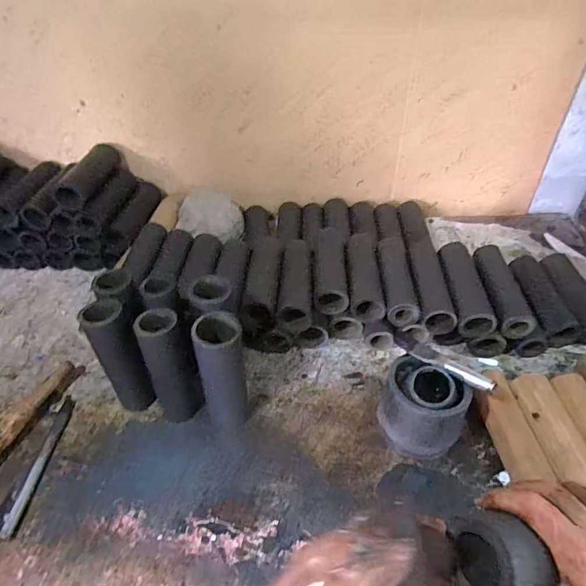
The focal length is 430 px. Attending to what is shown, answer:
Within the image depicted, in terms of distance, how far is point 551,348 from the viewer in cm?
70.0

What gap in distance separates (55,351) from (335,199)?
0.633 metres

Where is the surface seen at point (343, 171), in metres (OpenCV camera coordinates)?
(0.110, -0.262, 0.924)

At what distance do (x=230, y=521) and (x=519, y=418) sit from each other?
393 millimetres

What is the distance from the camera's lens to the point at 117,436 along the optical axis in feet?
1.939

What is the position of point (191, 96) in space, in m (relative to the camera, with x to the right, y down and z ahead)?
(-0.198, -0.383, 0.833)

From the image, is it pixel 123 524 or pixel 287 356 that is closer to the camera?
pixel 123 524

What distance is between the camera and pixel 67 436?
0.586 meters

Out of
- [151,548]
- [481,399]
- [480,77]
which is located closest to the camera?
[151,548]

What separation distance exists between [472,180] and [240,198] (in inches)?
20.17

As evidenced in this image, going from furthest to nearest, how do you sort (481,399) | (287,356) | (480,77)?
1. (480,77)
2. (287,356)
3. (481,399)

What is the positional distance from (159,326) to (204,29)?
0.559m

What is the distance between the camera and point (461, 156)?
901 millimetres

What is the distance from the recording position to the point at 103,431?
59.9 centimetres

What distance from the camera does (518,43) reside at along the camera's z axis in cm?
75.1

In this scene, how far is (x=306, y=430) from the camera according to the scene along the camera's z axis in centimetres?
59.7

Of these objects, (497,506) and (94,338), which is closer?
(497,506)

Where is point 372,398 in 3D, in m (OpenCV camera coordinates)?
(0.119, 0.158, 0.639)

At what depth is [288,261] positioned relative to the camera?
2.448 feet

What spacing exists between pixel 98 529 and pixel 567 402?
0.616m

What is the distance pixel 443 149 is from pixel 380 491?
68.2 cm

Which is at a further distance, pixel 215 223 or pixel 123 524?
pixel 215 223

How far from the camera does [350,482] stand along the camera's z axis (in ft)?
1.777
